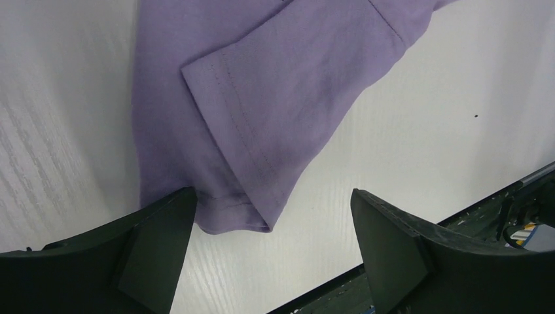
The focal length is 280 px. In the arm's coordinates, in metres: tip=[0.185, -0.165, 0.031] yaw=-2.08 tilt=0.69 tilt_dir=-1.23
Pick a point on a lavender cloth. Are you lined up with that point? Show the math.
Lavender cloth: at (255, 68)
Where the gripper would land if lowered straight down: (256, 178)
Gap right in the picture ≈ 0.001 m
Gap up in the picture ≈ 0.061 m
Picture right, in the arm's axes = (cos(yaw), sin(yaw)) = (cos(-2.08), sin(-2.08)) = (-0.487, -0.873)
Picture up, in the arm's axes = (-sin(yaw), cos(yaw)) = (0.873, -0.487)
Move = gap right · picture right + gap up · picture up = 0.001 · (-0.487, -0.873) + 0.061 · (0.873, -0.487) = (0.053, -0.031) m
New position = tip + move = (0.185, -0.165) + (0.053, -0.031) = (0.238, -0.196) m
Distance to move = √(0.053² + (-0.031)²) = 0.061 m
Lined up (within 0.02 m)? 0.061 ≥ 0.02, so no
